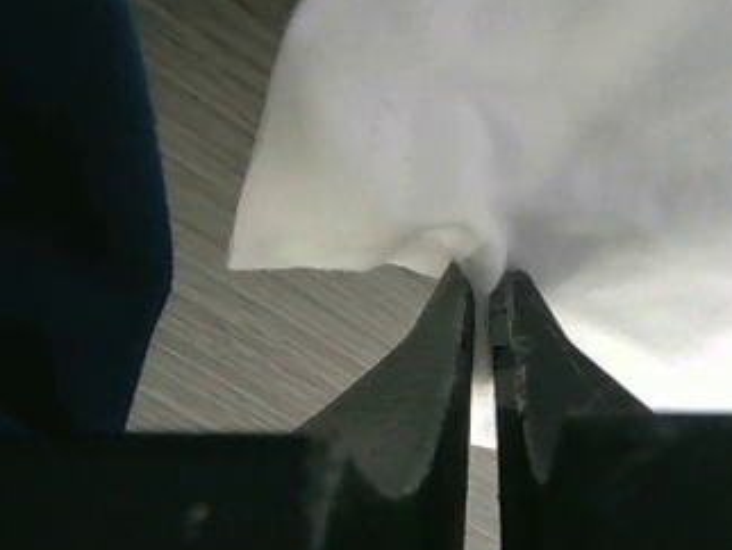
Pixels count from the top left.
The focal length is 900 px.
How far back is pixel (x=246, y=307) relative to pixel (x=526, y=360), as seen by the camera in centimetres? Answer in JSON.
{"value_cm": 6.4}

How far back is pixel (x=344, y=328) relative to pixel (x=608, y=119), as seen by the camera in centimetres? Answer in JSON.
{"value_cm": 3.9}

How far is pixel (x=517, y=323) from me, looking through this camera in centimetres? Answer in JSON.
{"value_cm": 11.6}

